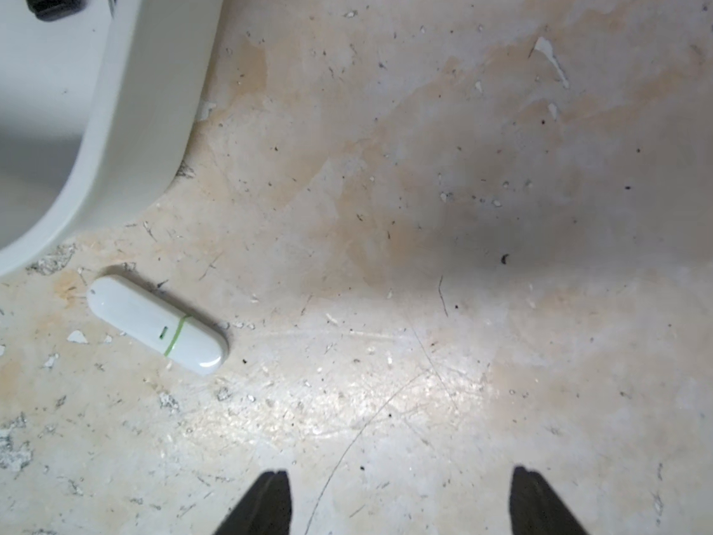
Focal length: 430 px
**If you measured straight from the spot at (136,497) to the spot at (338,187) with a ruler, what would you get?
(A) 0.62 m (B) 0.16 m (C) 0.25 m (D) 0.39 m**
B

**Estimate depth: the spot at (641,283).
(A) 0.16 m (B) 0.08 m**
A

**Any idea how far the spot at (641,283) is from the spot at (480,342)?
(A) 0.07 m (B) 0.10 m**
A

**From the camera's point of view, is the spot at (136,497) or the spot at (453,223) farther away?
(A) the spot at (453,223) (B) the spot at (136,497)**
B

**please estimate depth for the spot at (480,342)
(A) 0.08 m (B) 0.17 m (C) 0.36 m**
B

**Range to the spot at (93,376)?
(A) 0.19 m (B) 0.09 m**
A

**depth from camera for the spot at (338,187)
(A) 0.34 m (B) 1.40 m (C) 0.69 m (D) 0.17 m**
D

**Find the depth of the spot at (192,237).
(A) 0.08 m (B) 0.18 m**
B

